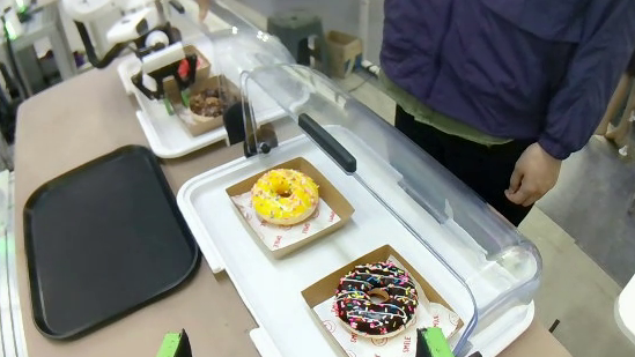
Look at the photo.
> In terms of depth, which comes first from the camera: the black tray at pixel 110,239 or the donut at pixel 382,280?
donut
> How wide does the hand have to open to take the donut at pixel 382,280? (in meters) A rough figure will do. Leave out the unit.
0.09
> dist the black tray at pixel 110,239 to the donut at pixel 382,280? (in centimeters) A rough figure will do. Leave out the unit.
40
